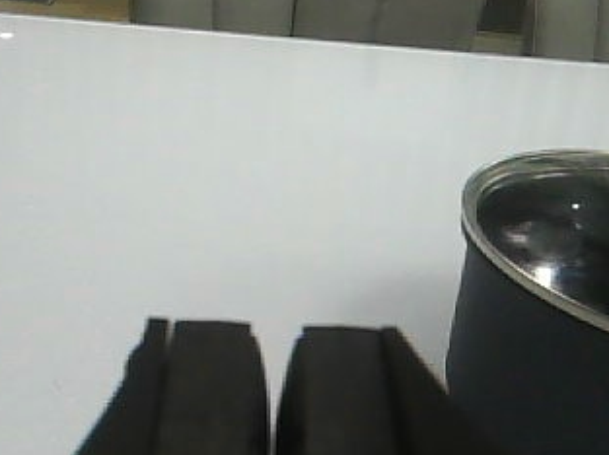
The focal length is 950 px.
Query: Give me the depth of pixel <563, 315>. Answer in a sentence.
Result: The image puts pixel <563, 315> at a depth of 33.3 centimetres.
Query: Give me the depth of pixel <292, 49>. Answer in a sentence.
Result: The image puts pixel <292, 49> at a depth of 86.6 centimetres.
Query: Give me the depth of pixel <92, 331>. Answer in a sentence.
Result: The image puts pixel <92, 331> at a depth of 44.4 centimetres.
Query: Give me the depth of pixel <430, 45>. Answer in a sentence.
Result: The image puts pixel <430, 45> at a depth of 128.6 centimetres.
Query: Give me the depth of pixel <162, 139>. Answer in a sentence.
Result: The image puts pixel <162, 139> at a depth of 65.0 centimetres.
Query: Give me the depth of pixel <378, 245>. Answer in a sentence.
Result: The image puts pixel <378, 245> at a depth of 54.6 centimetres.
Query: How far back from the lens is pixel <528, 337>? Answer in a sentence.
Result: Along the camera's viewing axis, pixel <528, 337> is 35.1 centimetres out.
